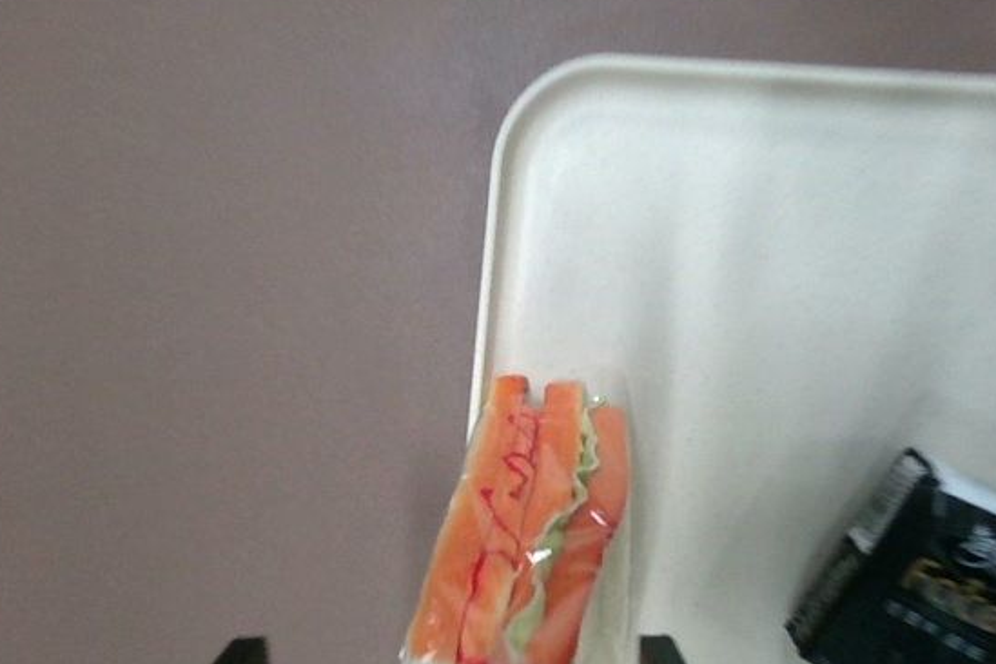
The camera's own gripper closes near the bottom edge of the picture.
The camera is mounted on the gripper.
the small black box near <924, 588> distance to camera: 0.202 m
